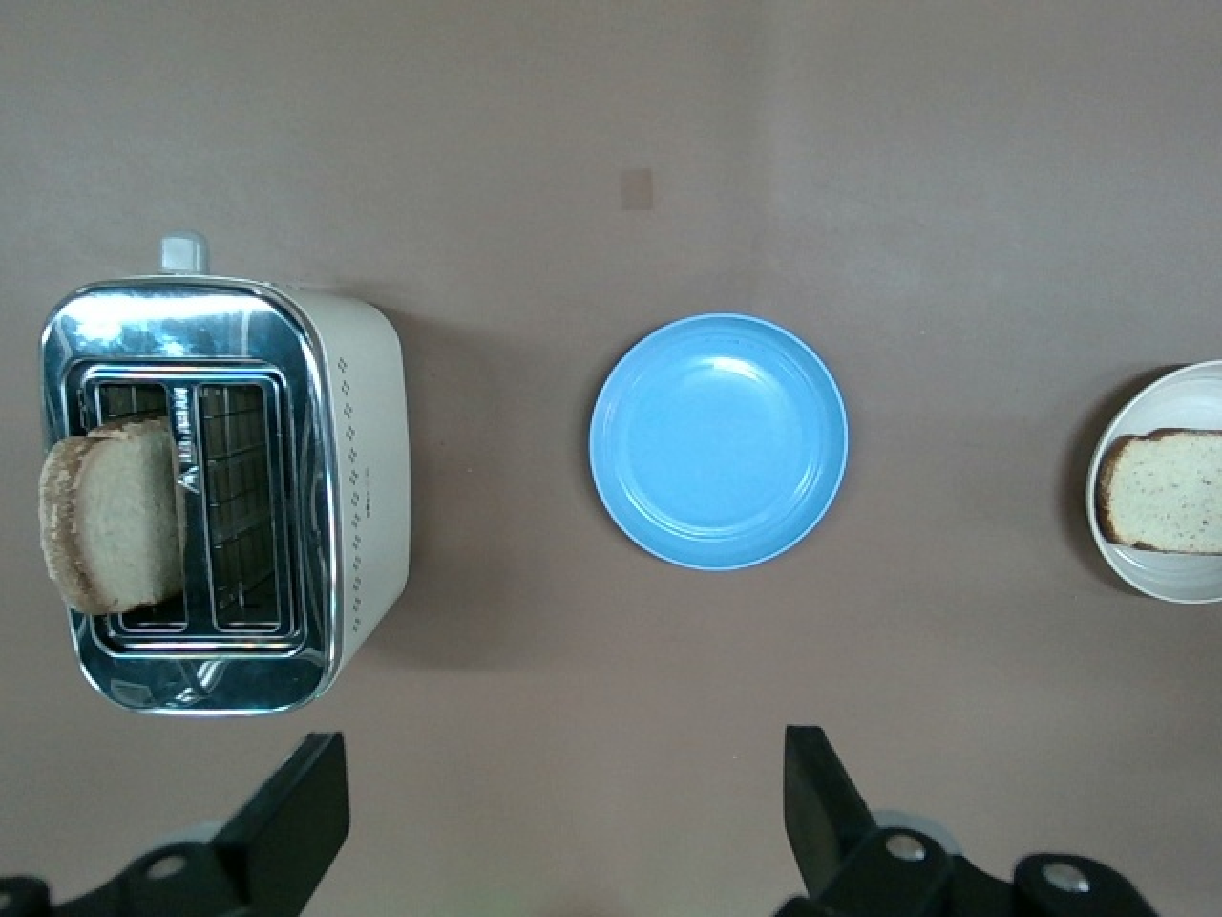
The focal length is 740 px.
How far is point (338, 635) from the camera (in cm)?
42.8
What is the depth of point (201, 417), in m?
0.397
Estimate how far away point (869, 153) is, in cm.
55.5
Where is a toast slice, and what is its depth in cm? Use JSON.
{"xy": [1159, 478], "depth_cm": 58.7}
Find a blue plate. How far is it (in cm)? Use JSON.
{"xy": [718, 430], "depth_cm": 58.1}
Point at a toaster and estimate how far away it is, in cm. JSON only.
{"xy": [273, 381], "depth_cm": 39.3}
